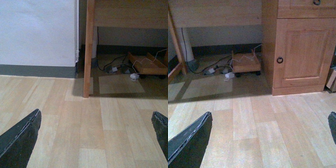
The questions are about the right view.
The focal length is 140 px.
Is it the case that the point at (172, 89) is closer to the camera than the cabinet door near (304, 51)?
No.
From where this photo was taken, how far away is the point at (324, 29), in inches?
34.2in.
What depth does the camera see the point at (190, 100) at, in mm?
1046mm.
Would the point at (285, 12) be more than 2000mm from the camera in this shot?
No.
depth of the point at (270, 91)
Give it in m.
1.098m.
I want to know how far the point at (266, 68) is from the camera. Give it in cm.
117.4cm.
